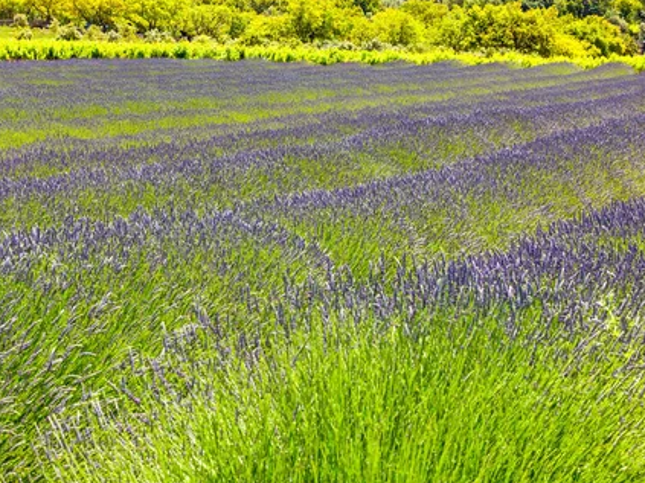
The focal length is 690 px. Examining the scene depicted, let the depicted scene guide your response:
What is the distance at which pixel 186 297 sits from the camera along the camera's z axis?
2768 mm

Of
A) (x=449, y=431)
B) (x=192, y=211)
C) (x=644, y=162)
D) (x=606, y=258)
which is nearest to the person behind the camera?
(x=449, y=431)

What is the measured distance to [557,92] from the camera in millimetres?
17230

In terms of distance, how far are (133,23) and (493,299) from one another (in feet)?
150

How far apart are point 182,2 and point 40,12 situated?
9.19 metres

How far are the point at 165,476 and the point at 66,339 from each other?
1.04 m

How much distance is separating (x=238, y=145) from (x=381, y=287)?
5.58 meters

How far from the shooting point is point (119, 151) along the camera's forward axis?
7.36 metres

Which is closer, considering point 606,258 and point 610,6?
point 606,258

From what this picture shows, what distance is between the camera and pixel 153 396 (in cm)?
190

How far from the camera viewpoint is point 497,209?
4898 mm

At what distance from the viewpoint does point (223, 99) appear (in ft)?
47.7

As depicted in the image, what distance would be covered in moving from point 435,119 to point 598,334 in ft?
26.0

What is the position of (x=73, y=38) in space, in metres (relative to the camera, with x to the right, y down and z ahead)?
(-12.44, -10.16, 33.56)

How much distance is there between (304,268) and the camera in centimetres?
325

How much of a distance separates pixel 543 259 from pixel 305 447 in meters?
1.83

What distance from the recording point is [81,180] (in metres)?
5.01

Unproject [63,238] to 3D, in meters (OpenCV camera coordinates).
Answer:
(-1.17, -0.01, 3.05)

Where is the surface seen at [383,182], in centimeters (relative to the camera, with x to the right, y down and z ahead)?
(46, -45, 527)

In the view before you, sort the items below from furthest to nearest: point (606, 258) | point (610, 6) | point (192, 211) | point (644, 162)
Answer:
point (610, 6)
point (644, 162)
point (192, 211)
point (606, 258)

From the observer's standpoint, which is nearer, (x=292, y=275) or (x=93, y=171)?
(x=292, y=275)

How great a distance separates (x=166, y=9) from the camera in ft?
144

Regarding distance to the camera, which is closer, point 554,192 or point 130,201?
point 130,201
